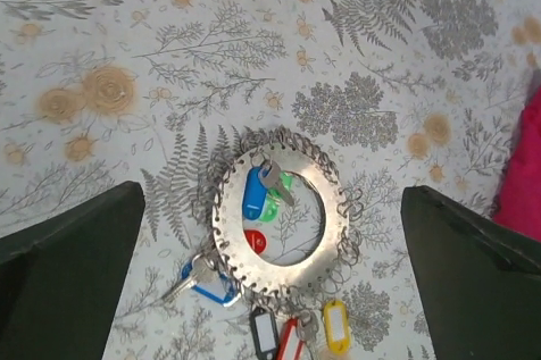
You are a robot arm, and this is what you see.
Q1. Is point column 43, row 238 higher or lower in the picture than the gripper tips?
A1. lower

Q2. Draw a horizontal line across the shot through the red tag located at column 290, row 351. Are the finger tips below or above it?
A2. above

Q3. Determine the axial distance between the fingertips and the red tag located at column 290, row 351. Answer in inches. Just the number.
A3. 0.9

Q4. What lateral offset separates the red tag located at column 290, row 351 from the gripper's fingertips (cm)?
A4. 1.2 to the right

